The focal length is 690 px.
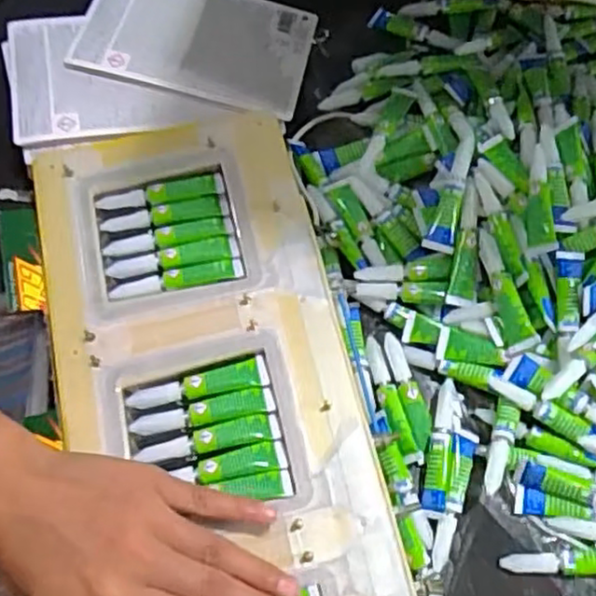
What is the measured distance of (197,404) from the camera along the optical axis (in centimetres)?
40.4

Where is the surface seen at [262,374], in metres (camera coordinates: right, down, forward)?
(-0.021, 0.046, 0.413)

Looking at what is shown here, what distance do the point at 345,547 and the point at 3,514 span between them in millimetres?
172

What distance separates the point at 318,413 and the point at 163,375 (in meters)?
0.10

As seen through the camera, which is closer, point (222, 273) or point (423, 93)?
point (222, 273)

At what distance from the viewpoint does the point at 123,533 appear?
33.2cm

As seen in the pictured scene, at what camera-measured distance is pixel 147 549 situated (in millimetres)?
334

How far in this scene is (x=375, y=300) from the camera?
1.476ft

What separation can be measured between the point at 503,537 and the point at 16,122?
0.42 meters

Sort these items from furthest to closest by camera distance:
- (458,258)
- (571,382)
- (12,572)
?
(458,258), (571,382), (12,572)

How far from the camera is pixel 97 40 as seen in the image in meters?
0.52

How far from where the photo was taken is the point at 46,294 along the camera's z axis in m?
0.43

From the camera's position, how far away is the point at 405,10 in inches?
21.34

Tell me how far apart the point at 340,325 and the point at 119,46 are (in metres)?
0.27

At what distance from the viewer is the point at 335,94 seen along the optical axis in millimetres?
514

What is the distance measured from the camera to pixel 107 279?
44.1 centimetres

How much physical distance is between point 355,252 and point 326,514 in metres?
0.17

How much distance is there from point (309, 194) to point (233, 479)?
0.20 metres

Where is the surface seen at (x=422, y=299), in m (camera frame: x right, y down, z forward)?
(0.081, 0.001, 0.442)

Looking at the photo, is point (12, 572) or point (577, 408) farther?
point (577, 408)

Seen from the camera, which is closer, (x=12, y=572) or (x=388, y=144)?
(x=12, y=572)

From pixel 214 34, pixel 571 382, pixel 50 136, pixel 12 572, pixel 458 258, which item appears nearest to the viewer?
pixel 12 572

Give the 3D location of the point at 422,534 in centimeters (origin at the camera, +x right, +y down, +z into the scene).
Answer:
(7.3, 13.8, 39.8)
